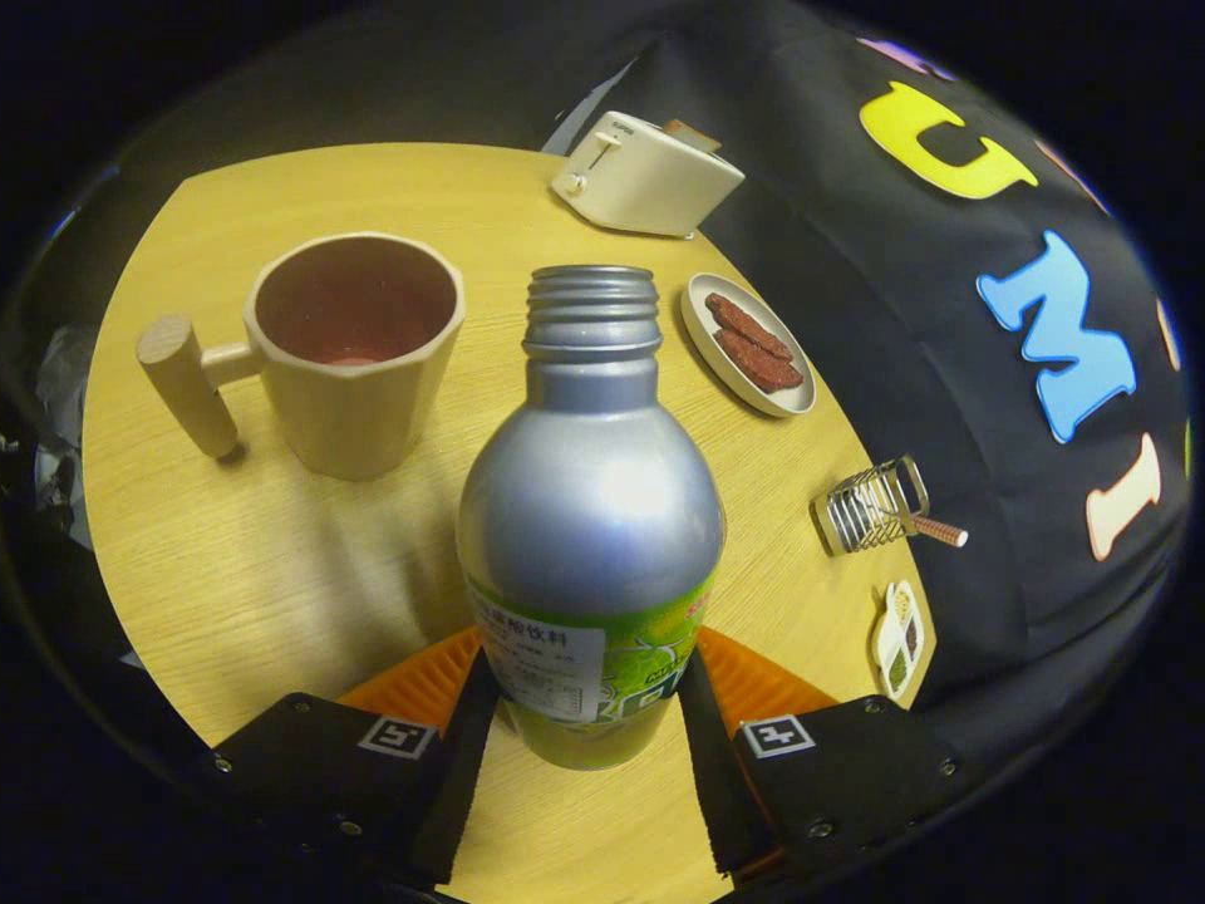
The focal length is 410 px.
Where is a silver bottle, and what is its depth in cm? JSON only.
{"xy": [591, 516], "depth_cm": 7.5}
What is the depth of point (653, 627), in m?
0.083
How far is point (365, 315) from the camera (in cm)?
18.1
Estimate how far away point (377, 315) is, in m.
0.183
